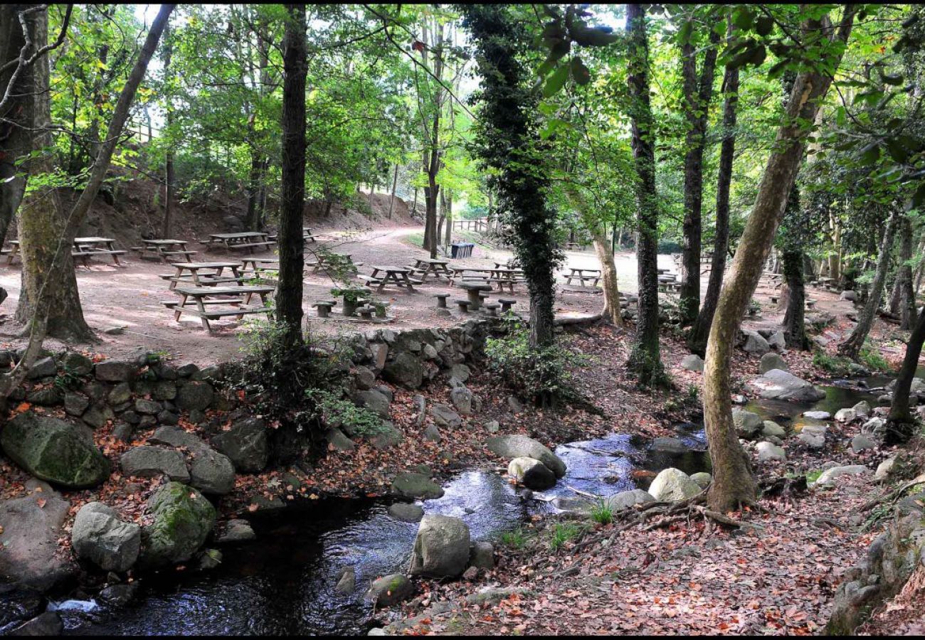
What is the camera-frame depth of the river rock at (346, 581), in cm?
526.6
